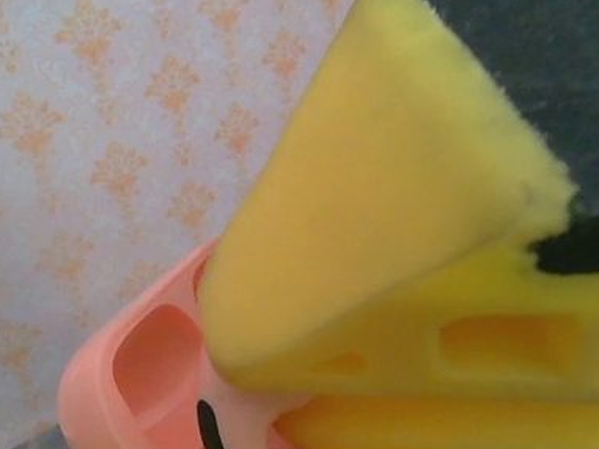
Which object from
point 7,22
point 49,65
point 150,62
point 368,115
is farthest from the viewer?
point 150,62

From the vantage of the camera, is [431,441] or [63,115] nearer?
[431,441]

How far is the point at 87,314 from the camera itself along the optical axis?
1.952 ft

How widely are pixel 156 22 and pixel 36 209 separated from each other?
19.9 cm

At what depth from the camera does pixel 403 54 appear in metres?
0.052

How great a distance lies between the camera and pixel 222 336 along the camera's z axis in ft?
0.207

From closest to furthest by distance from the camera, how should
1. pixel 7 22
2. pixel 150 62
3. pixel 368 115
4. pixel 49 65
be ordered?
pixel 368 115
pixel 7 22
pixel 49 65
pixel 150 62

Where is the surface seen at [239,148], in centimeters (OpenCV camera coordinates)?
(-6.5, -8.1, 67.4)

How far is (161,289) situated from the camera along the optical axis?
87 mm

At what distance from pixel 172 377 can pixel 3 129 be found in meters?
0.482

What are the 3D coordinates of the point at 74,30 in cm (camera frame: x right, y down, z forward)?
(-18.7, -16.1, 51.9)

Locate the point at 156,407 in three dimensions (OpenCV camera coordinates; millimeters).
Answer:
(-18, 24, 77)

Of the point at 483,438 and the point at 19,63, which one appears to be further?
the point at 19,63

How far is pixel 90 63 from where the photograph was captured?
0.534 m

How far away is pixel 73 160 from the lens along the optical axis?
0.546 m

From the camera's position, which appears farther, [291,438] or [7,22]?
[7,22]

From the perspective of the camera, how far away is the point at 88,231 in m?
0.574

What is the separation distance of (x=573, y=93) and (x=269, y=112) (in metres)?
0.656

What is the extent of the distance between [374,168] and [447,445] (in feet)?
0.117

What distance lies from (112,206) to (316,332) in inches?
22.16

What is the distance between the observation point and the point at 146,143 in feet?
1.946

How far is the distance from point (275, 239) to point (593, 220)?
3.0cm

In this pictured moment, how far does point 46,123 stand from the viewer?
52.1 centimetres
